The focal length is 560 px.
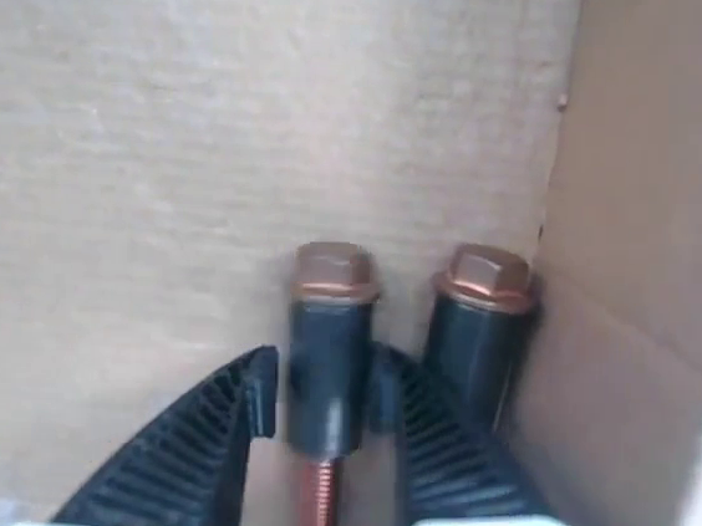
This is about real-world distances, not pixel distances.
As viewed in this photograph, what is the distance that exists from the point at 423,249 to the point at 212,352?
57mm

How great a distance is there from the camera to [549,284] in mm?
124

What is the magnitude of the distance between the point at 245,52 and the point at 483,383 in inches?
3.55

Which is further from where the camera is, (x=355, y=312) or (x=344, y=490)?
(x=344, y=490)

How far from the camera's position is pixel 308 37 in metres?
0.125

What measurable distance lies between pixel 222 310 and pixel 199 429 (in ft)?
0.140

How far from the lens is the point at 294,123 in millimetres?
129

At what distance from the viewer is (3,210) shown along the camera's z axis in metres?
0.137

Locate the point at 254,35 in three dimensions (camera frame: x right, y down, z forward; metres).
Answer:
(-0.021, -0.051, 0.125)

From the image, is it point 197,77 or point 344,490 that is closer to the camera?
point 197,77

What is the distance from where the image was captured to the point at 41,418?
5.78 inches

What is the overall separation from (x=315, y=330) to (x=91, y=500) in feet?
0.157

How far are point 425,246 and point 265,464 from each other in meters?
0.069

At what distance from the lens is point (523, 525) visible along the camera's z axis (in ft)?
0.263

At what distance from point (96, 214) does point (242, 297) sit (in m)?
0.040

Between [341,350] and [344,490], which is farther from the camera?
[344,490]

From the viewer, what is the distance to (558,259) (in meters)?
0.121

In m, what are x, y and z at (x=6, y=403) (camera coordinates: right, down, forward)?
(-0.090, 0.037, 0.147)

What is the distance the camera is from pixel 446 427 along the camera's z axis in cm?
10.0

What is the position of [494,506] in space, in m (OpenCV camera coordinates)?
(0.021, 0.035, 0.083)

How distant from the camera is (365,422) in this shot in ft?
0.407
